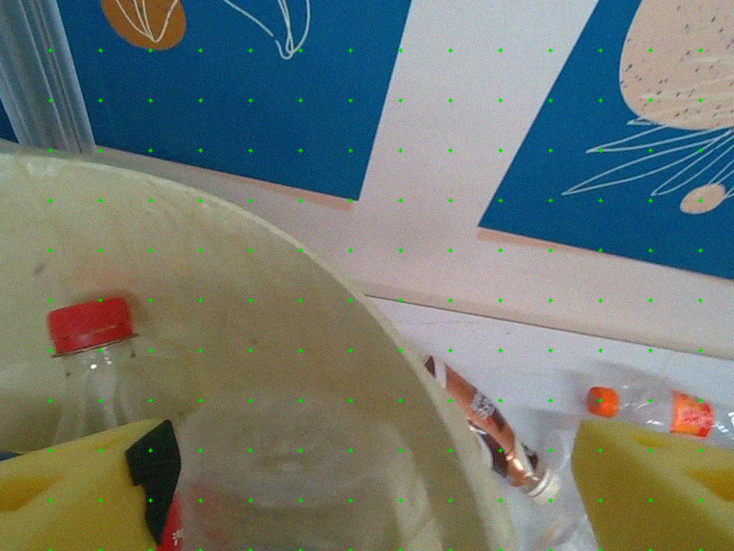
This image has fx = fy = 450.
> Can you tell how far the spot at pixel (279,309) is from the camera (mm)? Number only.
176
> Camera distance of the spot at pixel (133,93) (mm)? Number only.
374
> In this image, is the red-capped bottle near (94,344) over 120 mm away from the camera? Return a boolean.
True
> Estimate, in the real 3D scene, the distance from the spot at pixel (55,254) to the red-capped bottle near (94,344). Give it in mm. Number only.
42
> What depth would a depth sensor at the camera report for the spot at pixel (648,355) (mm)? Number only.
567
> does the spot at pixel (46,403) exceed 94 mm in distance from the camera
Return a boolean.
True
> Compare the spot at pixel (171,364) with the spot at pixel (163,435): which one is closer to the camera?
spot at pixel (163,435)
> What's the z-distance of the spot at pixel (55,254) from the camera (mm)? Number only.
178
